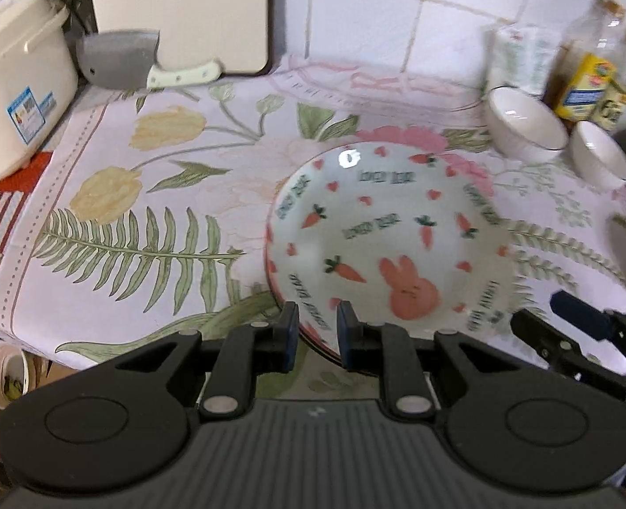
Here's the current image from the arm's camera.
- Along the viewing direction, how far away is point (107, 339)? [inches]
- Around 9.4 inches.
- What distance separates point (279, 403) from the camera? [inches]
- Around 2.5 inches.
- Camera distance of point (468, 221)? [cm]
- Around 27.2 centimeters.
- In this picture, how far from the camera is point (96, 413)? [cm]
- Around 5.2 centimeters.
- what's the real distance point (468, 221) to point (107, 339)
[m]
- Around 0.335 meters.
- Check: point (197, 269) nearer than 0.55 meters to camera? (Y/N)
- Y.
